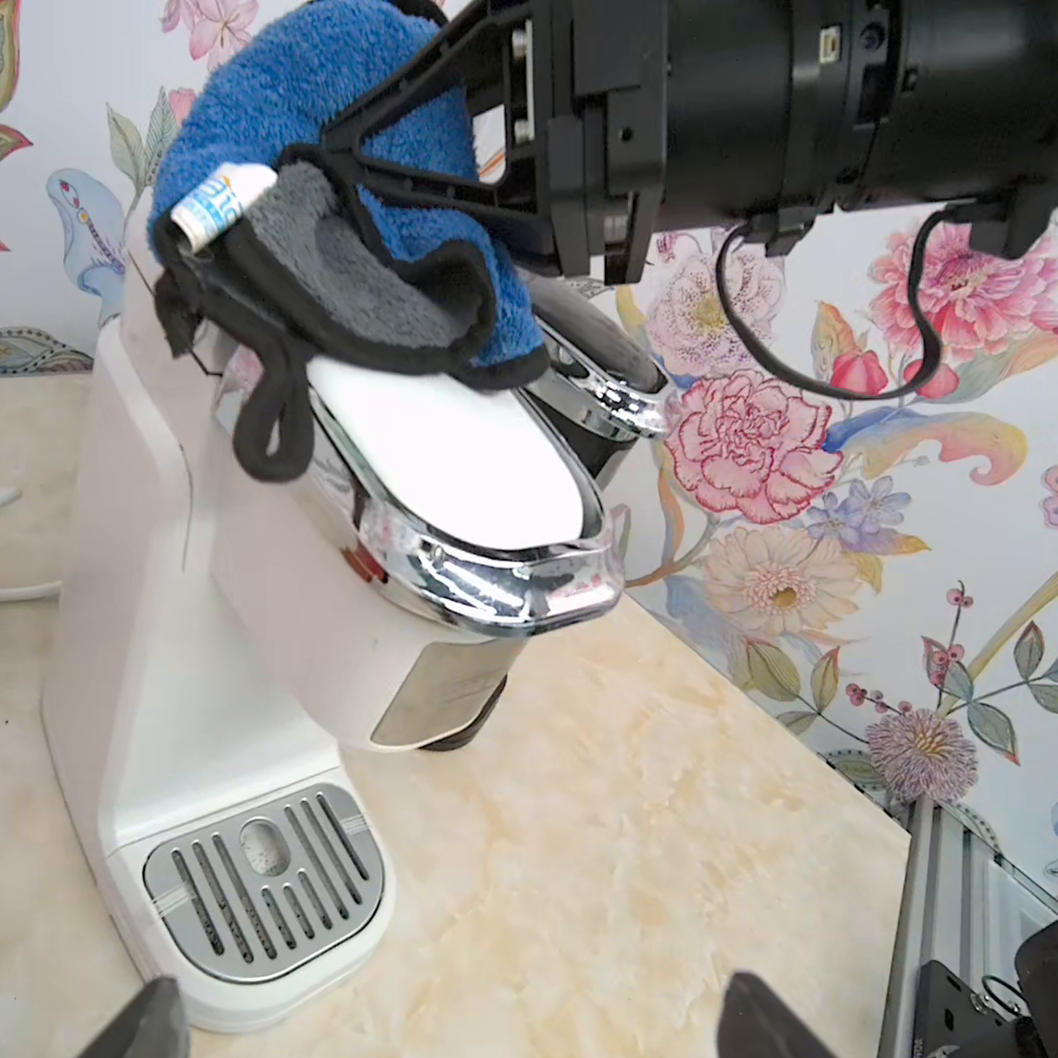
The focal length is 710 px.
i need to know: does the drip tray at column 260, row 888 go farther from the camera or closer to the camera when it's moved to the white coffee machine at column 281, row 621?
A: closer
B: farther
A
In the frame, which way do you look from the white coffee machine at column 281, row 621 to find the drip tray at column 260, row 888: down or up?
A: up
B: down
B
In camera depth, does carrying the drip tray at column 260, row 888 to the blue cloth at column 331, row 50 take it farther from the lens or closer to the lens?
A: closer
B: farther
A
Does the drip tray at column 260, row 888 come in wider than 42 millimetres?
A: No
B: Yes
B
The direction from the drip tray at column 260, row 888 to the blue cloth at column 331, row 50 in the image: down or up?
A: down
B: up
B
